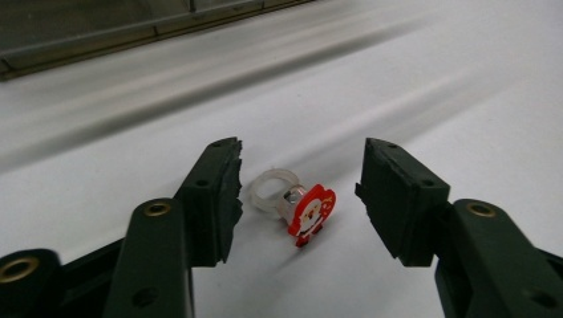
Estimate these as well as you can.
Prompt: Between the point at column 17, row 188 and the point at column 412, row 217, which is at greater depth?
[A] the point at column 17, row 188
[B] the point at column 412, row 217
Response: [A]

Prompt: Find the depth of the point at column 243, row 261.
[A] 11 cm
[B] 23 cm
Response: [A]

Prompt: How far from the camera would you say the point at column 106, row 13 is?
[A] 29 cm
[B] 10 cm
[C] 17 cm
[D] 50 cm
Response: [C]

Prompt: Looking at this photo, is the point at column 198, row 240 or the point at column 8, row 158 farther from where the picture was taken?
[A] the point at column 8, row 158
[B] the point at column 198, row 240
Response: [A]

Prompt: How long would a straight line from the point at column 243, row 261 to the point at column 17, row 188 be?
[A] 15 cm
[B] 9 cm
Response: [B]

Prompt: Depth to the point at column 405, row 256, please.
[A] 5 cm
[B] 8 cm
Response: [B]

